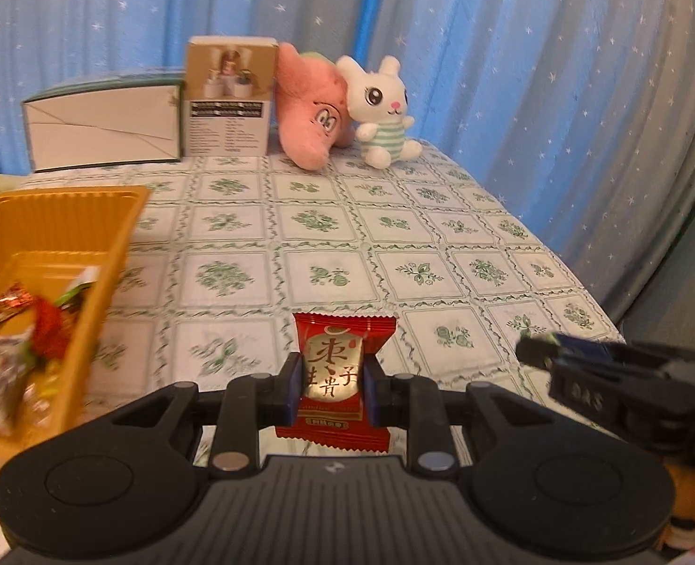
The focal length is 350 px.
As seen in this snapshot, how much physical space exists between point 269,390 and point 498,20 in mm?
891

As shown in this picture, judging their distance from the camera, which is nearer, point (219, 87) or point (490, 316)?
point (490, 316)

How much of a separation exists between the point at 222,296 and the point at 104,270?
4.36 inches

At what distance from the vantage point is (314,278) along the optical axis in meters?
0.334

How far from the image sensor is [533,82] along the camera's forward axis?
68.0 centimetres

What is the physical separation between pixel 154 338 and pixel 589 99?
1.074 meters

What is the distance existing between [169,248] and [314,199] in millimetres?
193

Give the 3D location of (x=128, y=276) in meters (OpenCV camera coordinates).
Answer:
(-0.206, -0.005, 0.284)

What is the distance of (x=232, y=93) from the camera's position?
437mm

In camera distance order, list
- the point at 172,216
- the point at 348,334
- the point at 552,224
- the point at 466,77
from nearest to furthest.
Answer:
the point at 348,334 < the point at 172,216 < the point at 466,77 < the point at 552,224

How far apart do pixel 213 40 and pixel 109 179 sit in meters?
0.252

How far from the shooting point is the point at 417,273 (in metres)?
0.370

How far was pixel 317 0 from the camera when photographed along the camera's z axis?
51.8cm

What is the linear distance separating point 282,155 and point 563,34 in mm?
744

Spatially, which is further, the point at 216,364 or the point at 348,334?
the point at 216,364

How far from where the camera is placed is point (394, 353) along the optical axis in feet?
0.937

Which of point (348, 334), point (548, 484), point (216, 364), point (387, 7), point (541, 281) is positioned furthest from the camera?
point (387, 7)

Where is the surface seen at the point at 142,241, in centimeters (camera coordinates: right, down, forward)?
(-21.3, -4.2, 32.0)

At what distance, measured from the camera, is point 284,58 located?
435 millimetres

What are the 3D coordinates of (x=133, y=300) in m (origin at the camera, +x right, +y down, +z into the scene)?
(-0.188, 0.016, 0.267)

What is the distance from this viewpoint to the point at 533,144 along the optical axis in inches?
30.24

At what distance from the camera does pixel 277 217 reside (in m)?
0.389

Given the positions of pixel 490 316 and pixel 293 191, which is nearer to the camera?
pixel 490 316
